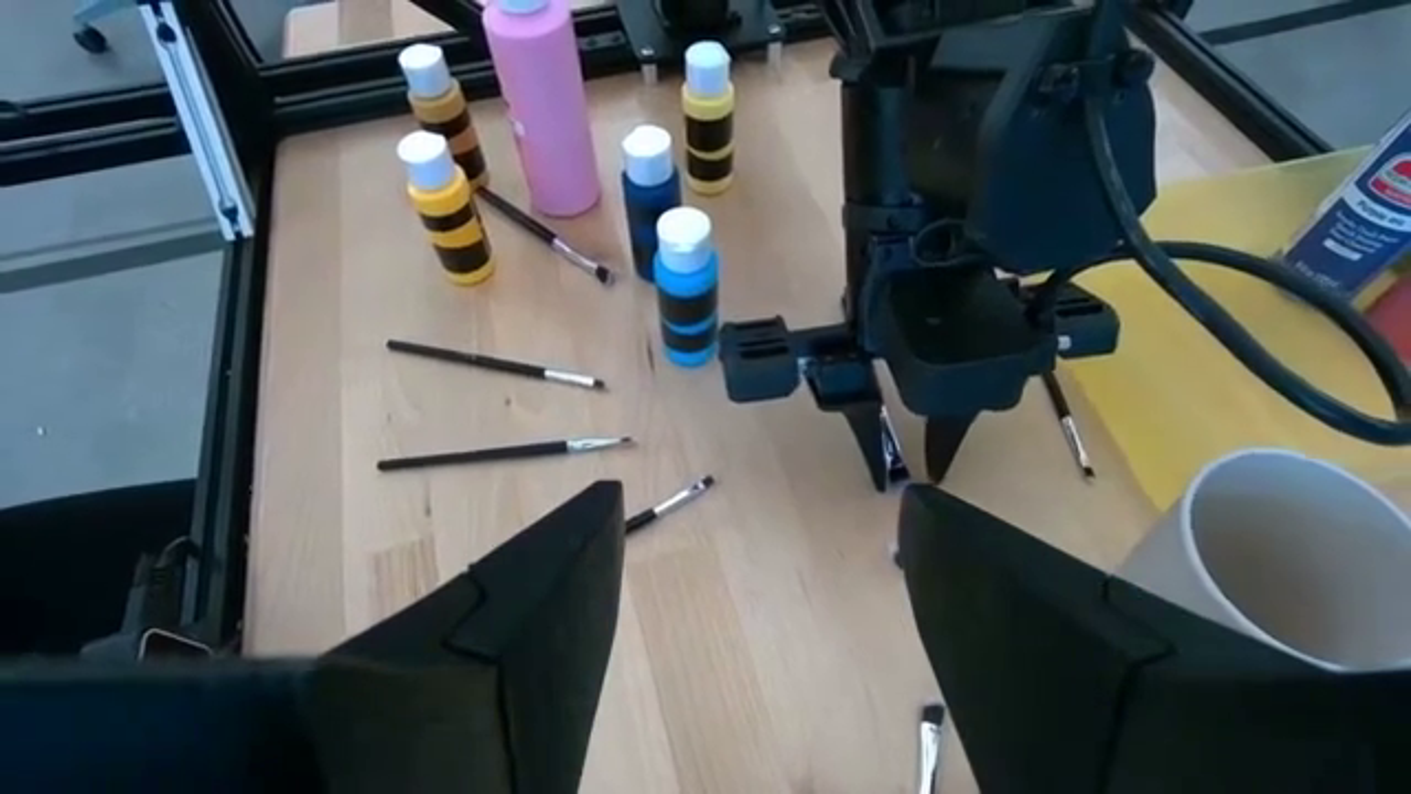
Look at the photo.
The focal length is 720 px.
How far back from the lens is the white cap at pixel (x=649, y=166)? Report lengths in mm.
Maybe 395 mm.

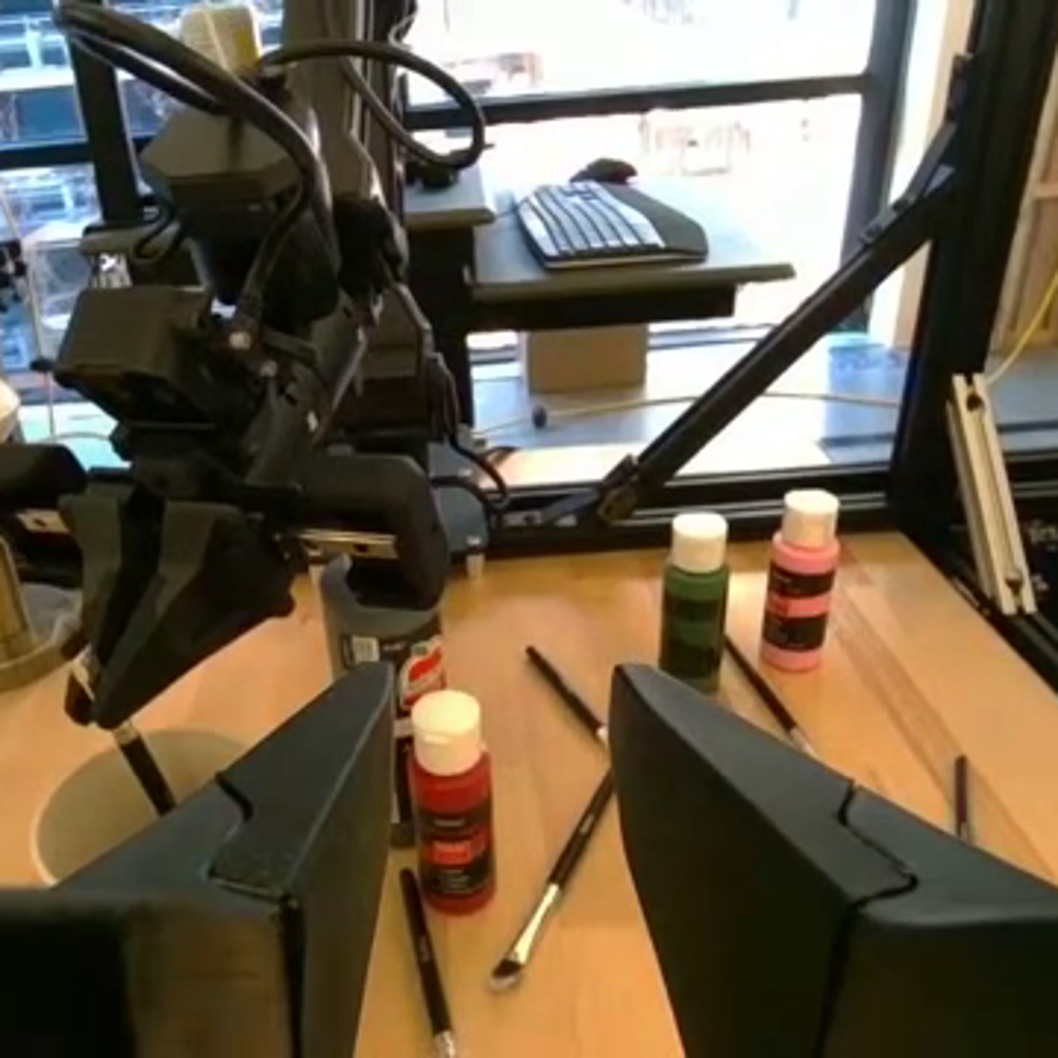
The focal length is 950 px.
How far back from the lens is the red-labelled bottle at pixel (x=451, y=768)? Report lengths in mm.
Maybe 368 mm.

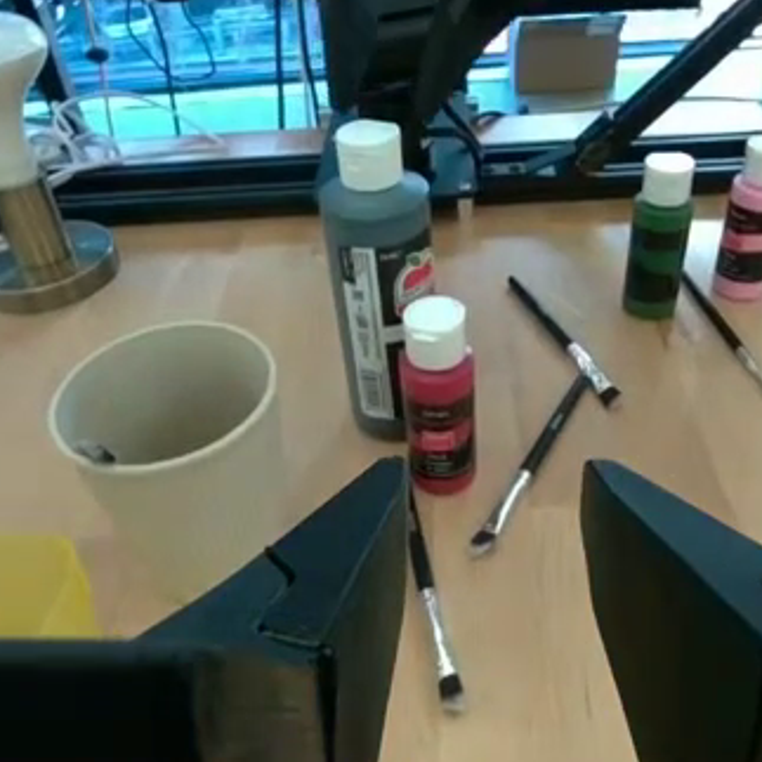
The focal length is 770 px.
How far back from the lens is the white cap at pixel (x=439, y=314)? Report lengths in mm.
Maybe 326 mm.

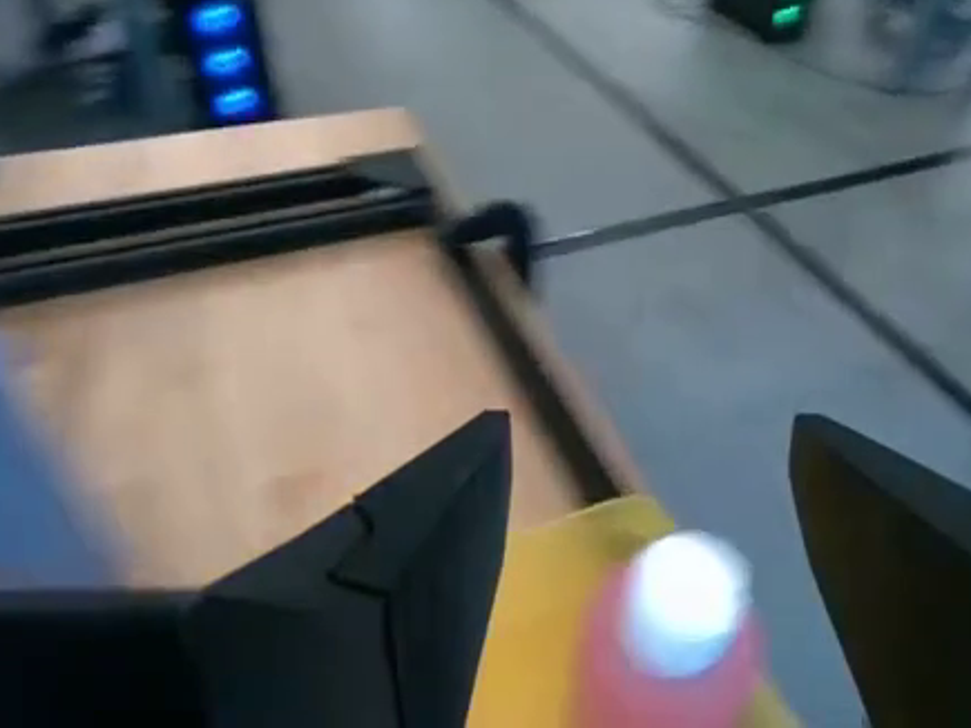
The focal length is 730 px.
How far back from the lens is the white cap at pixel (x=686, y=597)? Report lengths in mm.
Maybe 174 mm.

